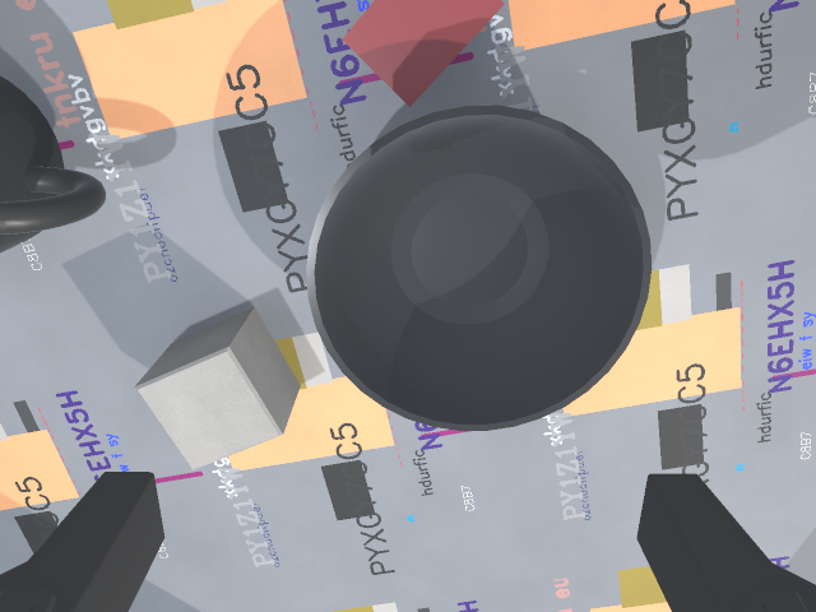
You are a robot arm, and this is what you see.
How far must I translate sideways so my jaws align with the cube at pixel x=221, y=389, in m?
0.072 metres left
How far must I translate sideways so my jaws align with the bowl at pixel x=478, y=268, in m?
0.033 metres right
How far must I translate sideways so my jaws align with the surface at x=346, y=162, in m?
0.023 metres left
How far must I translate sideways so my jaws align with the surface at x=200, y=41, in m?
0.078 metres left
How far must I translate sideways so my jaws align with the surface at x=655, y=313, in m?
0.113 metres right
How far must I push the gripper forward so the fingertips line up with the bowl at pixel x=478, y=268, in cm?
roughly 17.1 centimetres
